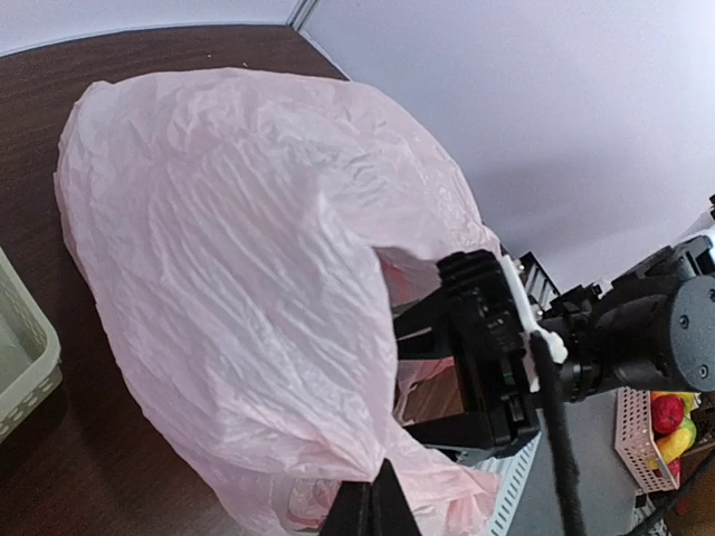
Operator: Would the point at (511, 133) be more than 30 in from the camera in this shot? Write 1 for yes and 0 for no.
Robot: 0
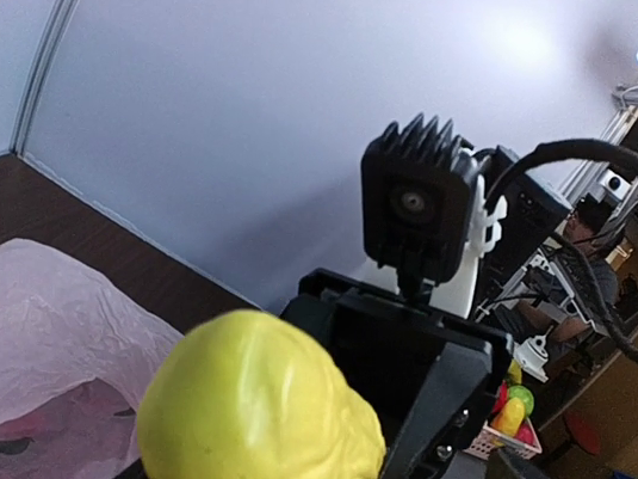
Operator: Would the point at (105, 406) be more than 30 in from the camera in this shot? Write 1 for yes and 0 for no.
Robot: 0
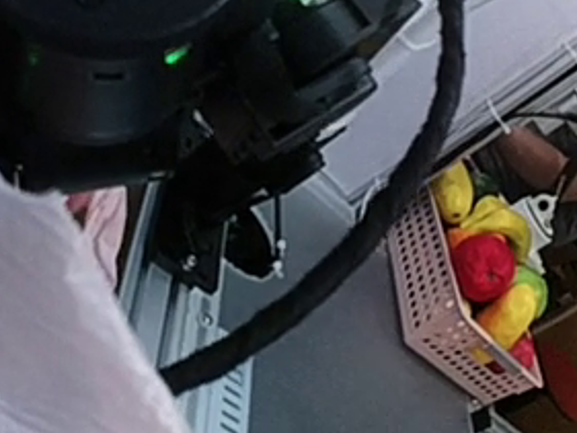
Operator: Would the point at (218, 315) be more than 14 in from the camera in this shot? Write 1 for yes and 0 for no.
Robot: 1
